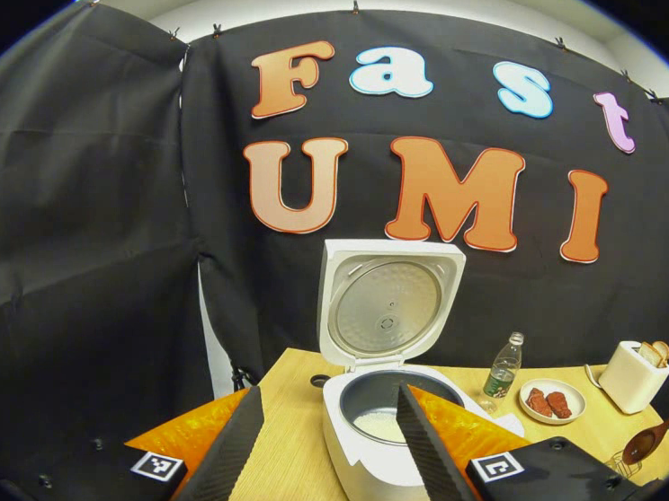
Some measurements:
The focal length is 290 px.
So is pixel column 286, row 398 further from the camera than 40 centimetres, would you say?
Yes
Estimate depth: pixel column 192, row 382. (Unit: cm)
That's 85.3 centimetres.
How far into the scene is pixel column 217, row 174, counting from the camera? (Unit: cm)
Around 85.6 centimetres.
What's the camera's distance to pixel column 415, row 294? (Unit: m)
Its depth is about 0.429 metres.
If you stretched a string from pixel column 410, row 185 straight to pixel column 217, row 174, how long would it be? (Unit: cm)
It comes to 60.2 centimetres.
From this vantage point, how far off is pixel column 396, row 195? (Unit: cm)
Looks like 70.4 centimetres.
